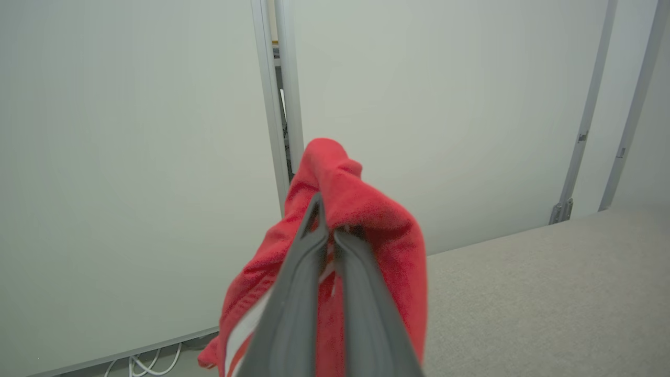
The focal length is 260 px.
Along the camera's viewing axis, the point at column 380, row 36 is 0.564m out.
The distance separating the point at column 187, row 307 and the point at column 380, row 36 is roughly 0.843m.
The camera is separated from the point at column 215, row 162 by 0.574m.
